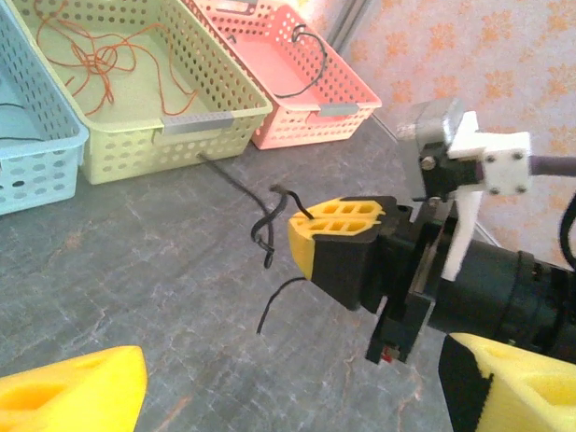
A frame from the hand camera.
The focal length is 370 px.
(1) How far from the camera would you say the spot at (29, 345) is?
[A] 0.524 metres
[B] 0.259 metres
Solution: [B] 0.259 metres
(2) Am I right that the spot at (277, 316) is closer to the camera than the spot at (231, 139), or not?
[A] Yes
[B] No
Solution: [A] Yes
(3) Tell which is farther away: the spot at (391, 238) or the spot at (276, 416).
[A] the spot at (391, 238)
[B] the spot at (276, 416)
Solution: [B] the spot at (276, 416)
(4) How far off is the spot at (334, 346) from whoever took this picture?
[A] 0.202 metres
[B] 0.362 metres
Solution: [B] 0.362 metres
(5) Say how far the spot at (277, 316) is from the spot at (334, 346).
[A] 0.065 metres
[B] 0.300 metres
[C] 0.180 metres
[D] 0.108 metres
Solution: [A] 0.065 metres
